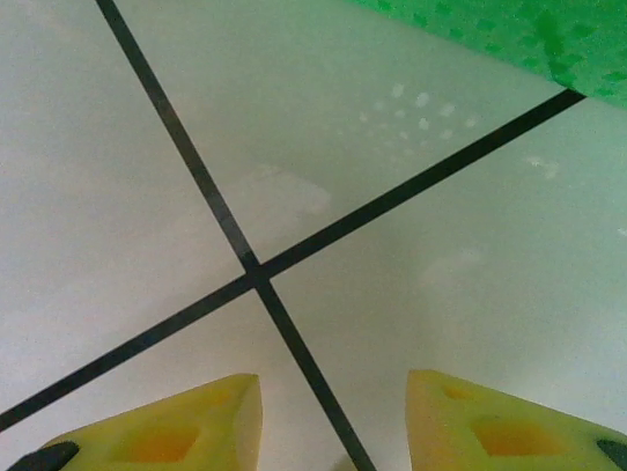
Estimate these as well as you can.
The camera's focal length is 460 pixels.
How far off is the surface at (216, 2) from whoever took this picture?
Maybe 0.109 m.
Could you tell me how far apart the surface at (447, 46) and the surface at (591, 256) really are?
approx 0.058 m
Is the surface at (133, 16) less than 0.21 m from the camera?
yes
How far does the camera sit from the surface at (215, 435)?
The surface at (215, 435) sits about 0.067 m away.
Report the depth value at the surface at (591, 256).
Looks like 0.102 m.
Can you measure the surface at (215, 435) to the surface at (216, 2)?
That's roughly 0.096 m.
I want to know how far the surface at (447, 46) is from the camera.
Around 0.104 m.
